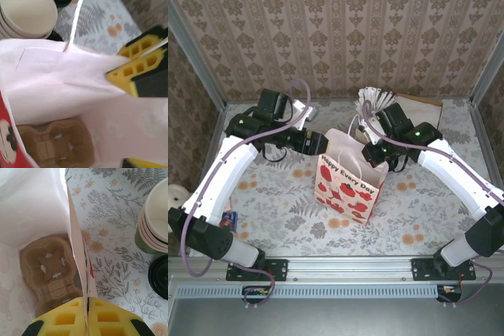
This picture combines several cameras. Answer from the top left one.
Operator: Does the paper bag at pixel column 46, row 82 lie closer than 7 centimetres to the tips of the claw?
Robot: no
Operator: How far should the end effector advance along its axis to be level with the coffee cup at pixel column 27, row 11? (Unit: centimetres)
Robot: roughly 22.4 centimetres
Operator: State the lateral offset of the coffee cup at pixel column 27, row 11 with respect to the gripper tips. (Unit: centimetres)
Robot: left 4.7 centimetres
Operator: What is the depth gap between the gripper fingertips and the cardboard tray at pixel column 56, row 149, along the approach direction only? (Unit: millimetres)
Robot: roughly 211 millimetres
